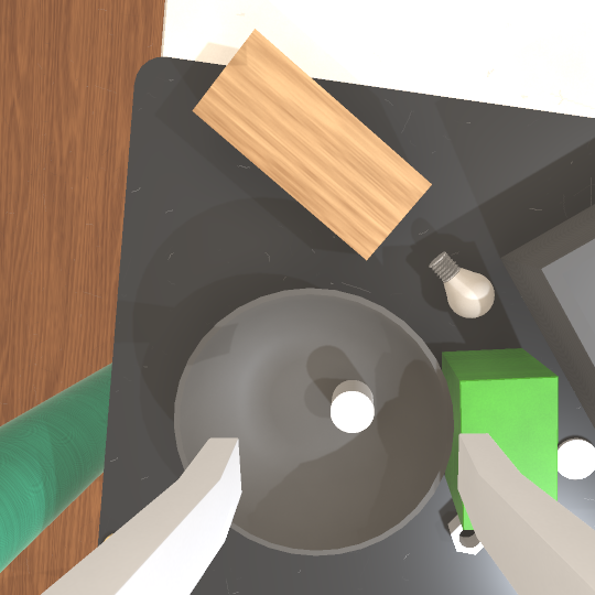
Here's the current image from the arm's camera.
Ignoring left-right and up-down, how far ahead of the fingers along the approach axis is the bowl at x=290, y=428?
Along the tool axis, the bowl at x=290, y=428 sits beyond the tool tip by 5.5 in.
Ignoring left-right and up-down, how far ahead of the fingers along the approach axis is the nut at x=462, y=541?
Along the tool axis, the nut at x=462, y=541 sits beyond the tool tip by 5.2 in.
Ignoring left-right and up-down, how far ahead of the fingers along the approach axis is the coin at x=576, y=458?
Along the tool axis, the coin at x=576, y=458 sits beyond the tool tip by 5.3 in.
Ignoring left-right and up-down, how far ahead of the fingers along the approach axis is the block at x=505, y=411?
Along the tool axis, the block at x=505, y=411 sits beyond the tool tip by 3.5 in.
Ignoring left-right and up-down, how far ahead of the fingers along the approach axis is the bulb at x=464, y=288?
Along the tool axis, the bulb at x=464, y=288 sits beyond the tool tip by 4.8 in.
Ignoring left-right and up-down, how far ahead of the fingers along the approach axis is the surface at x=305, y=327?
Along the tool axis, the surface at x=305, y=327 sits beyond the tool tip by 5.4 in.
